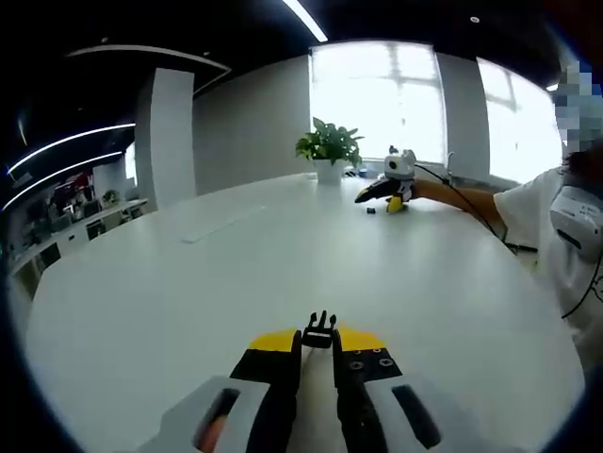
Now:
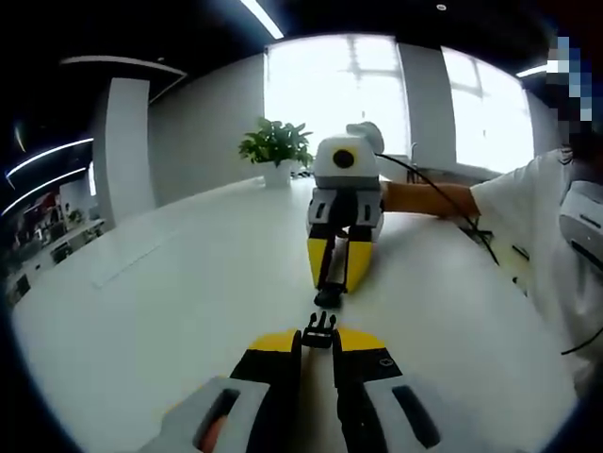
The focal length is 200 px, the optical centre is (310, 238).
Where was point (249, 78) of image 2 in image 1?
[294, 78]
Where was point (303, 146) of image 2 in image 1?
[356, 149]
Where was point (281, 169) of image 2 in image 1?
[335, 167]
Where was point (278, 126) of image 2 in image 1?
[333, 129]
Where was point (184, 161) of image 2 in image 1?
[228, 153]
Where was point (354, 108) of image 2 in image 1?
[395, 115]
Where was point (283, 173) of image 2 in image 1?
[336, 171]
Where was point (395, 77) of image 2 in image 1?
[433, 86]
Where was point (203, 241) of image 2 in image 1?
[291, 214]
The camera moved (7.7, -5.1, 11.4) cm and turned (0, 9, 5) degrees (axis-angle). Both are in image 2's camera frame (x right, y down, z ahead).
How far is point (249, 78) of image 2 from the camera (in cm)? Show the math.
Match in image 1: (294, 78)
Lens distortion: too large to triangulate
Depth by eye ≈ 188.8 cm
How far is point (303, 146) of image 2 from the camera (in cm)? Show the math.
Match in image 1: (356, 149)
Lens distortion: too large to triangulate
Depth by eye ≈ 93.4 cm
